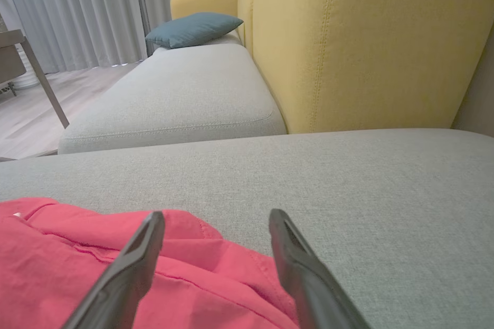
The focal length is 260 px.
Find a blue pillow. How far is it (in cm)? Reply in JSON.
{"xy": [189, 30], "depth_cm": 146.5}
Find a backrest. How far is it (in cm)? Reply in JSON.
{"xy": [366, 51], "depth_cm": 42.5}
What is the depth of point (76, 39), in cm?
331.2
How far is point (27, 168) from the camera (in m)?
0.411
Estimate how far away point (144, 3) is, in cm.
308.4
